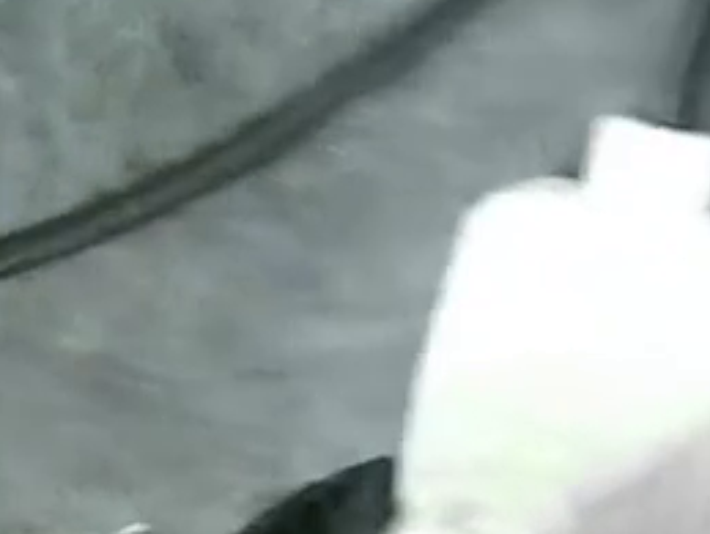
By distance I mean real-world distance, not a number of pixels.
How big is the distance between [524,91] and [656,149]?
0.76 inches

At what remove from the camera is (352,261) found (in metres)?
0.125

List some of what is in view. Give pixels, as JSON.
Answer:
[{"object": "socket", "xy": [604, 395]}]

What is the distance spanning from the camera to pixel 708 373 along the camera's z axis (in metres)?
0.102

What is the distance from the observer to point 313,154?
0.403 ft

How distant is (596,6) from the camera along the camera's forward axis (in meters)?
0.115

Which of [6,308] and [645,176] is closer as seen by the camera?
[645,176]

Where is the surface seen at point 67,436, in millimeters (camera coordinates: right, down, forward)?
(-29, 18, 134)

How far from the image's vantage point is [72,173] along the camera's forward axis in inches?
4.99

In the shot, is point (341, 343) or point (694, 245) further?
point (341, 343)

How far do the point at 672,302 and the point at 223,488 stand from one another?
0.180 feet

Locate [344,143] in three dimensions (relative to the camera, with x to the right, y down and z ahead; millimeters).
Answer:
(-1, -12, 122)

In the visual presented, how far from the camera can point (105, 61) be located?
123mm

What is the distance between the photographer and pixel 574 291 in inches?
4.12

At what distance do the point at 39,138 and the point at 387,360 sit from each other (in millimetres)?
40

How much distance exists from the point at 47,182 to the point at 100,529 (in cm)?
3.7

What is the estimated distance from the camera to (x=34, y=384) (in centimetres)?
13.3
